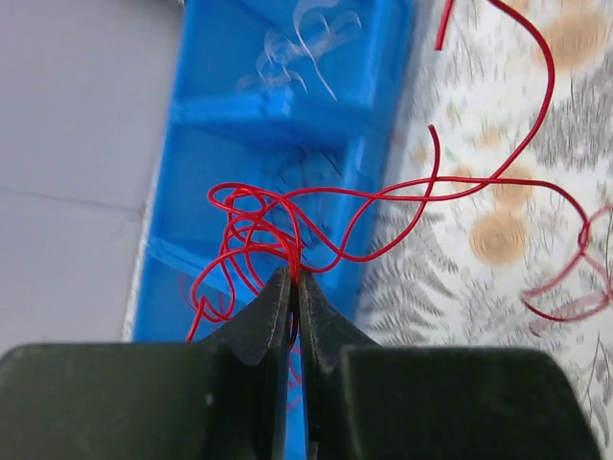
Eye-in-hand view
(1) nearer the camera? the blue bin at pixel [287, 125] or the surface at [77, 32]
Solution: blue bin at pixel [287, 125]
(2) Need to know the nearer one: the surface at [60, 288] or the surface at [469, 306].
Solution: surface at [469, 306]
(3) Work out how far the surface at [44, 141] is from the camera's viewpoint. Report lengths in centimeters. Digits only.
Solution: 57.4
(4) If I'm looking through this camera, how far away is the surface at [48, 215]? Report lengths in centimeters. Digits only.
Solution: 60.0
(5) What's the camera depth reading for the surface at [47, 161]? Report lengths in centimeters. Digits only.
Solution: 58.2
